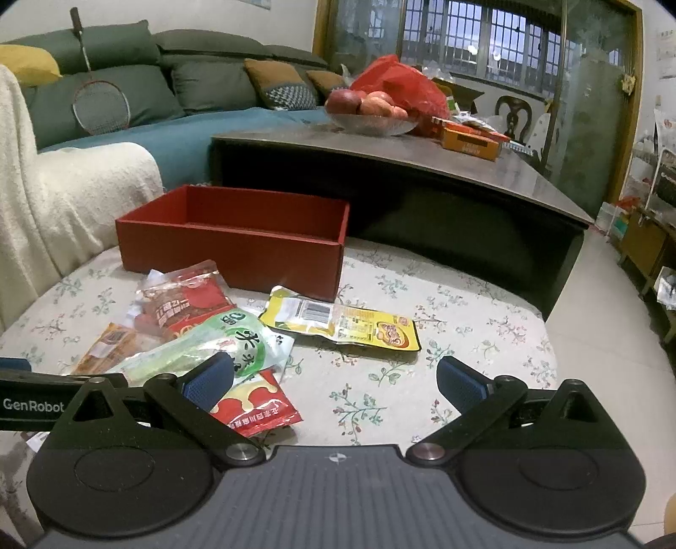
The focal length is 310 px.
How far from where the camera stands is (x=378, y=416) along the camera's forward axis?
232 mm

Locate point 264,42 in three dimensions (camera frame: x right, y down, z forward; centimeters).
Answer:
(-51.6, -173.4, 171.1)

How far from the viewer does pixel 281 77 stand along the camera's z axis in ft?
4.273

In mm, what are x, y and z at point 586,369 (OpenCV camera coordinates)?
(917, 310, 861)

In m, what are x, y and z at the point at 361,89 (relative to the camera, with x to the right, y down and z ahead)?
(0.078, -0.618, 0.856)

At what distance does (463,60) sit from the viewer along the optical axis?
2.877m

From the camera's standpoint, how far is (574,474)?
38 millimetres

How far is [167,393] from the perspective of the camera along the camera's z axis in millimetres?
76

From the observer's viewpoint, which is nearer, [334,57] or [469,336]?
[469,336]

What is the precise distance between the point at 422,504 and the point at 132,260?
409mm

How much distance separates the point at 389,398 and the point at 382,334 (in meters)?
0.069

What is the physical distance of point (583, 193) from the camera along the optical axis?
207.6 centimetres

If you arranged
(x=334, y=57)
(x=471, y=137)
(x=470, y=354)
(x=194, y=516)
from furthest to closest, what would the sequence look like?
(x=334, y=57), (x=471, y=137), (x=470, y=354), (x=194, y=516)

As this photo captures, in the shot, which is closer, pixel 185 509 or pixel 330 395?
pixel 185 509

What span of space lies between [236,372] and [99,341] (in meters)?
0.140

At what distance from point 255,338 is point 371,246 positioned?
11.35 inches

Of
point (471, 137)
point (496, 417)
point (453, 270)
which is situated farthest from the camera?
point (471, 137)

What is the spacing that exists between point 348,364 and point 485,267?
273mm

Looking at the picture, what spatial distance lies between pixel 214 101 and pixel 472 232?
1.240 m

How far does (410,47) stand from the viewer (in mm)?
2994

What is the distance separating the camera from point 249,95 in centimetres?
126.0

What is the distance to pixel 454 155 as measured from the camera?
573mm
